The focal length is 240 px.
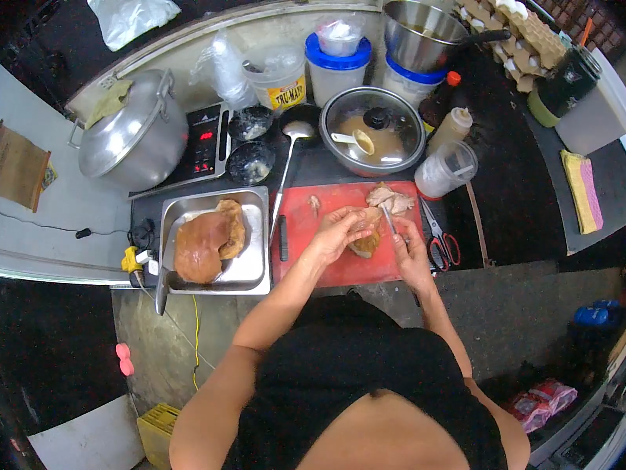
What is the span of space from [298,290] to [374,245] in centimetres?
27.6

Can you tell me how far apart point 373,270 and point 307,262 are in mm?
251

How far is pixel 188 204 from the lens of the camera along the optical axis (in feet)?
2.080

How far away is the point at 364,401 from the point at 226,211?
1.831ft

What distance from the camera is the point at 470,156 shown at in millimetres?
453

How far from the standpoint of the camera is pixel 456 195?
1.990ft

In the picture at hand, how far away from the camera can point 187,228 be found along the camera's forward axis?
554mm

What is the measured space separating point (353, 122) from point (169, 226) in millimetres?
638

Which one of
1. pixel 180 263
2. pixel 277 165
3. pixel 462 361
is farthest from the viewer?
pixel 277 165

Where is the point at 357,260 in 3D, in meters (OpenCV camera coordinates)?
(0.110, 0.063, 0.581)

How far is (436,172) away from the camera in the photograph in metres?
0.480

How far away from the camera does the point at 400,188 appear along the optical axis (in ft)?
1.988

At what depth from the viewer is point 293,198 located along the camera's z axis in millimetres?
618

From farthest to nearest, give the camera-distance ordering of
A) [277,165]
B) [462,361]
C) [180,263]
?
[277,165] → [180,263] → [462,361]

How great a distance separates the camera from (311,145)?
65.3 centimetres

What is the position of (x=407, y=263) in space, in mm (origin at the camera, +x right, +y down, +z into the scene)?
(154, 46, 369)

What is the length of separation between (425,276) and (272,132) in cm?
51.9

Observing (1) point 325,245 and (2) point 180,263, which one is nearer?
(1) point 325,245

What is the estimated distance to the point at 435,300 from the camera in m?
0.353

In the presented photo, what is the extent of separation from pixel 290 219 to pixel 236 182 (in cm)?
19.2

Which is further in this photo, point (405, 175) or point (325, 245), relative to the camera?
point (405, 175)

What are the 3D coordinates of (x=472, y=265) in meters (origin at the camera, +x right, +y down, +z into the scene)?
(0.444, 0.081, 0.559)

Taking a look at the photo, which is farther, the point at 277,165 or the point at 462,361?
the point at 277,165
